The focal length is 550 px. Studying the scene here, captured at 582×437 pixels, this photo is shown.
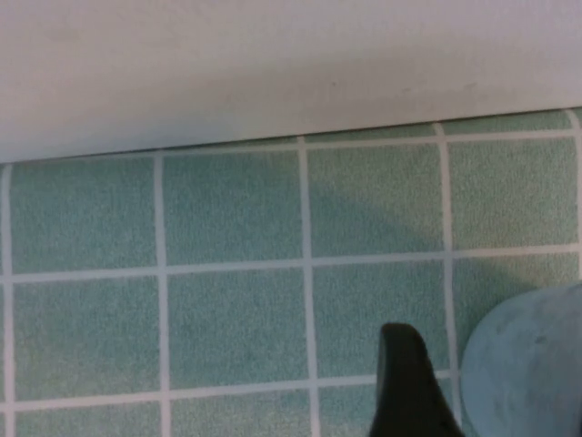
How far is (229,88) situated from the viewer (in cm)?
16.5

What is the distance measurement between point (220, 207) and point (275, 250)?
0.029 m

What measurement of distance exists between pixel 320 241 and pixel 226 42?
0.107 metres

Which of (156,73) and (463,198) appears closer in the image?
(156,73)

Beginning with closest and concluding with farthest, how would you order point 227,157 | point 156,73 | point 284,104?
point 156,73 < point 284,104 < point 227,157

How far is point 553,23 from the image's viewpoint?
145 mm

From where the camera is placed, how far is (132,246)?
218 mm

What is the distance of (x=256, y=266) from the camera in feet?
0.724

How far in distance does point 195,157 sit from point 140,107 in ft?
0.173

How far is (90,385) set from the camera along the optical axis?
210mm

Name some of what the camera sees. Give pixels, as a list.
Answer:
- cup [528,364]

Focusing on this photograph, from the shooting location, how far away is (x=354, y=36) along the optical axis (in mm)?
139

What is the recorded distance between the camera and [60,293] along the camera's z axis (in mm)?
214

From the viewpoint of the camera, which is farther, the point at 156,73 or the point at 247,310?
the point at 247,310

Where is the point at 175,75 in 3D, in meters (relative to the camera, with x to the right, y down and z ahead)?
(-0.031, -0.040, 0.149)

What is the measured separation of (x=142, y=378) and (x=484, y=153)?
165mm

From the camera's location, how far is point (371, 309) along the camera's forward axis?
22.2 centimetres

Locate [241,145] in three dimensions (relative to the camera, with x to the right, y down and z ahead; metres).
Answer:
(-0.021, -0.033, 0.228)
